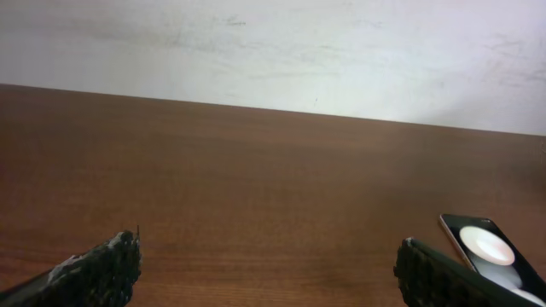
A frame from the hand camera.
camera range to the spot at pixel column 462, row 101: 62.3 cm
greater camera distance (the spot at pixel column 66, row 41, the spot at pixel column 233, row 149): The spot at pixel column 66, row 41
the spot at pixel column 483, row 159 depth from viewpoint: 53.4 cm
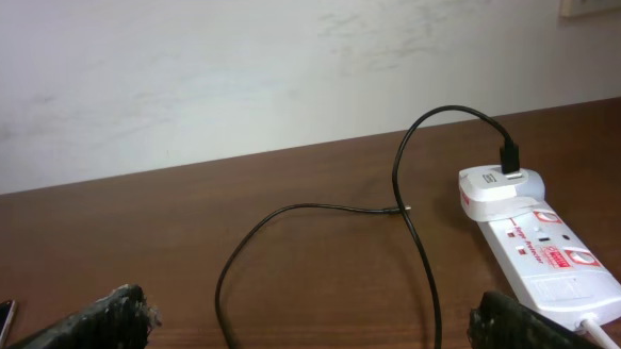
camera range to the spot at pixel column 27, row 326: 37.1 cm
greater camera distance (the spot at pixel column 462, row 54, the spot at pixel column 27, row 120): The spot at pixel column 27, row 120
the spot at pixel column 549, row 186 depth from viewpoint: 39.1 cm
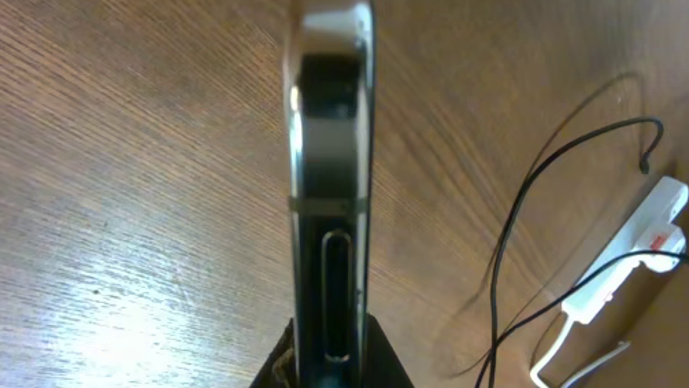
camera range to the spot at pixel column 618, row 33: 34.1 cm
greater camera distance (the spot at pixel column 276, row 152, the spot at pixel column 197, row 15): The spot at pixel column 276, row 152
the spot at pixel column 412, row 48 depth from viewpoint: 23.5 cm
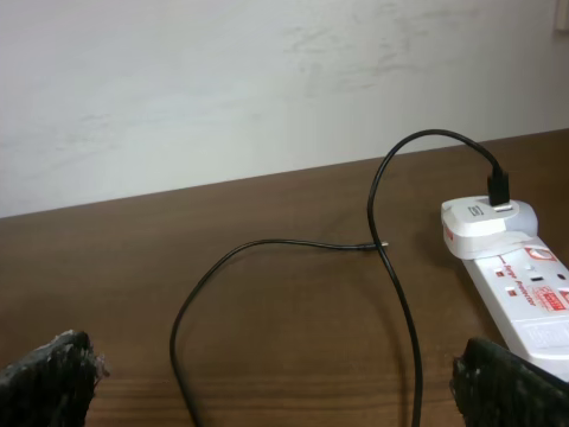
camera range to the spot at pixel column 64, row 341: 8.4 cm
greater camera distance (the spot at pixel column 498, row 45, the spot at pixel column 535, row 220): The spot at pixel column 498, row 45
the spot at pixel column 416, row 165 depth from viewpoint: 56.6 cm
